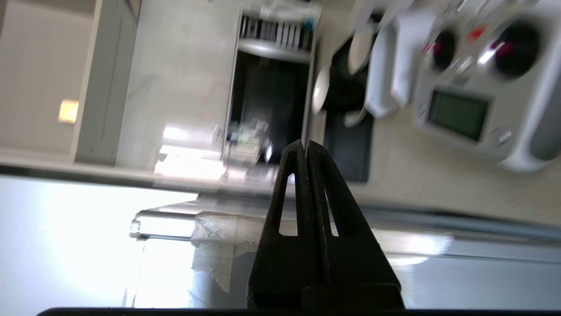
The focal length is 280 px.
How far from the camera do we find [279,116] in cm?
98.6

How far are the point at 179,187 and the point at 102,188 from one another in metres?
0.170

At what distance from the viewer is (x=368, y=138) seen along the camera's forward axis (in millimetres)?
584

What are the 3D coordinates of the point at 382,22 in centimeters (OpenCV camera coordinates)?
(17.0, -23.2, 47.5)

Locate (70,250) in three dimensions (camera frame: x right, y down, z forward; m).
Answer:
(-0.472, 0.202, 0.627)

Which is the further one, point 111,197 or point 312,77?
point 312,77

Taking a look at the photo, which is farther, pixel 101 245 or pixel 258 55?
pixel 258 55

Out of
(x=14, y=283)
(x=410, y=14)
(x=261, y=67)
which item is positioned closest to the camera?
(x=410, y=14)

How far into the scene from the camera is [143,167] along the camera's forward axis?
1.332 meters

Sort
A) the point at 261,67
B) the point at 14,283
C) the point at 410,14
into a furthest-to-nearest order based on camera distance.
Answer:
the point at 261,67, the point at 14,283, the point at 410,14

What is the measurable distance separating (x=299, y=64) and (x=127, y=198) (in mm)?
706

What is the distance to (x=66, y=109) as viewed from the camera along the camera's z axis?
3.993 ft

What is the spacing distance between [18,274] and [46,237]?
0.088 m

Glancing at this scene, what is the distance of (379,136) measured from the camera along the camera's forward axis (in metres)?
0.549

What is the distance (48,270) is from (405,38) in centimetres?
84.2

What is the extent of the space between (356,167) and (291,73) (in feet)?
1.742

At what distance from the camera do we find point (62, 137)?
3.985 ft

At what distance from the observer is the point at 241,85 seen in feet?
3.191

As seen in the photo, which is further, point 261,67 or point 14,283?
point 261,67

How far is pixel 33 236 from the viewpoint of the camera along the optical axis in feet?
2.023

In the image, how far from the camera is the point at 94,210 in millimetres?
646

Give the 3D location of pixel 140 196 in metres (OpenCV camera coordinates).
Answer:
(-0.336, 0.088, 0.668)

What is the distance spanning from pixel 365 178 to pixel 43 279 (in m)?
0.724
